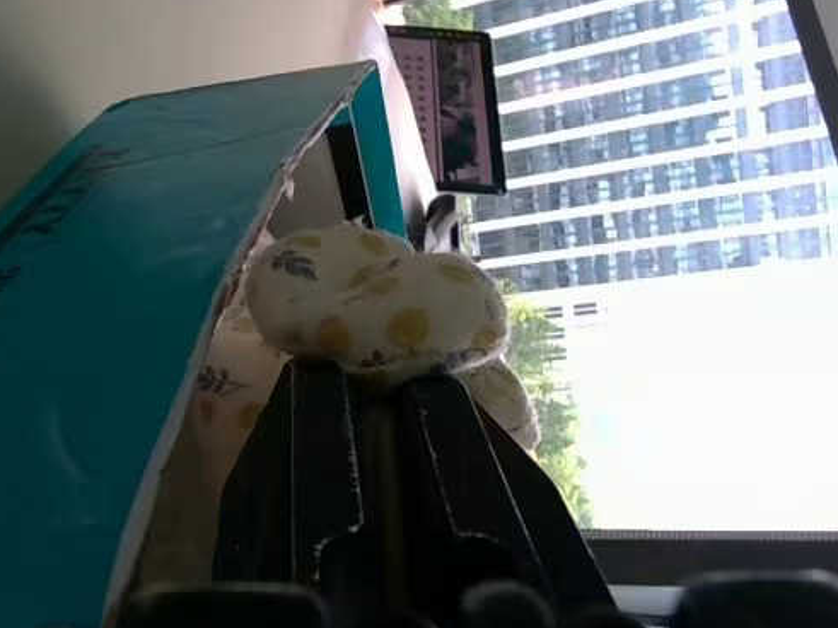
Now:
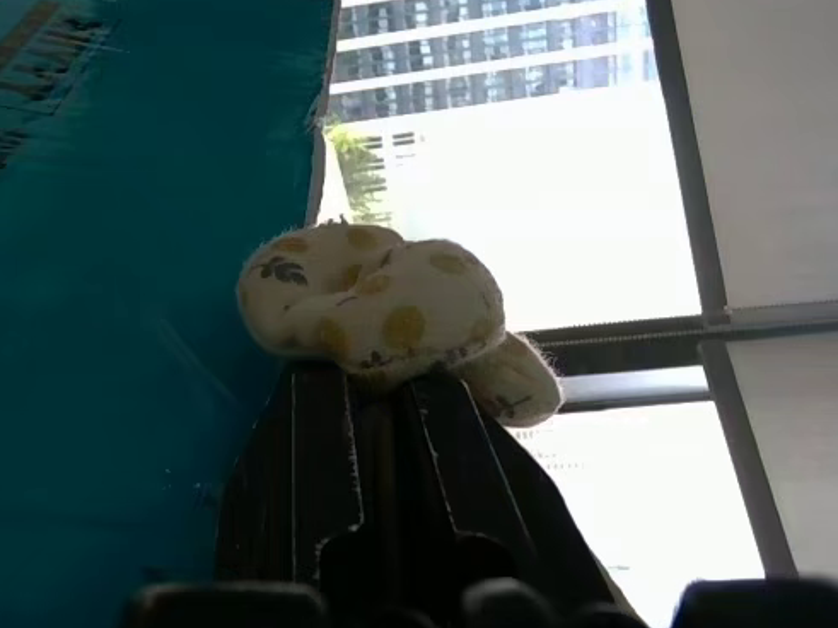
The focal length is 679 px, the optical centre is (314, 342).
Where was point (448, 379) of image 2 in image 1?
on the gripper
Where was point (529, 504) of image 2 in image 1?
on the gripper
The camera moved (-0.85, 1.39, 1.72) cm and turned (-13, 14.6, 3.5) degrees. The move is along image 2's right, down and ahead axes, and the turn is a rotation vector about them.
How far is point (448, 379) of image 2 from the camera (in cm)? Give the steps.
Match in image 1: it moves with the camera, so can't triangulate
Estimated depth ≈ 8.4 cm
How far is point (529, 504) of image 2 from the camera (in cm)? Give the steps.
Match in image 1: it moves with the camera, so can't triangulate
Estimated depth ≈ 6.7 cm
